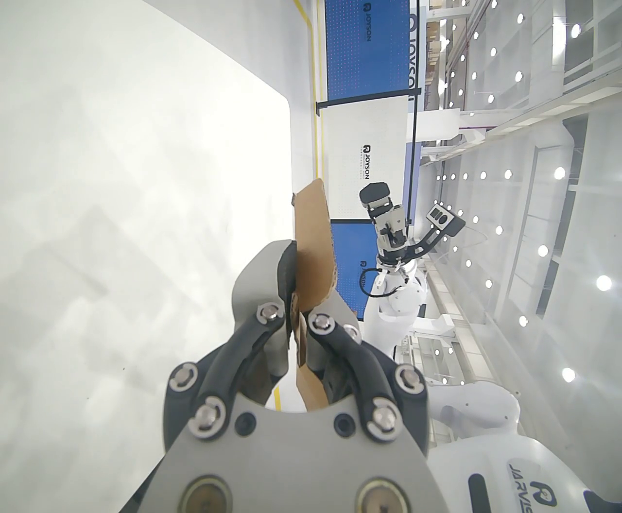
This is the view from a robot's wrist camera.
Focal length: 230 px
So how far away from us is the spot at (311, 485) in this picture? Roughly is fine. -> Approximately 5 cm.
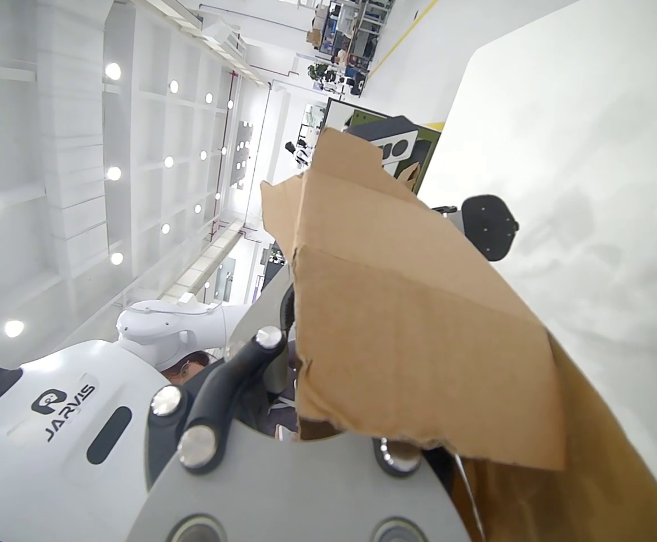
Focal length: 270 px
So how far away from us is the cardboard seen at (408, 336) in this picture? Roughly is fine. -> Approximately 7 cm.
